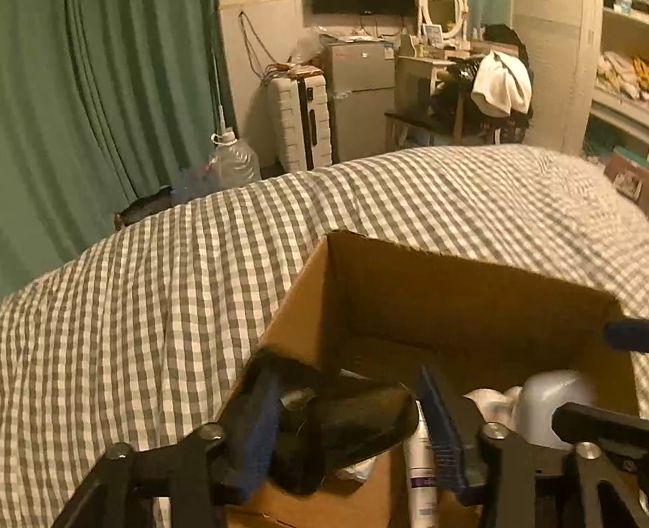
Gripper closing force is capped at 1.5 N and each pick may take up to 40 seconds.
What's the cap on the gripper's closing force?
1.5 N
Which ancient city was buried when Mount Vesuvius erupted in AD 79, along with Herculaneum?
Pompeii
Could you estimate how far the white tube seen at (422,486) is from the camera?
0.17 meters
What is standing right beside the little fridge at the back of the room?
A pale, upright suitcase stands next to the fridge.
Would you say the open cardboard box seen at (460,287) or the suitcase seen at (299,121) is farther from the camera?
The suitcase
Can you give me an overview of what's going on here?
A robot's grippers are working over an open cardboard box on a checked bedcover, with a dark, shiny object between the jaws on the left. The box also holds a few whitish items. Behind the bed are green curtains, a suitcase, a small fridge and a cluttered dressing table.
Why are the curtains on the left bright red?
They aren't red; they're green.
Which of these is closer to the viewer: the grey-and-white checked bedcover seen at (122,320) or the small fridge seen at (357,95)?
The grey-and-white checked bedcover
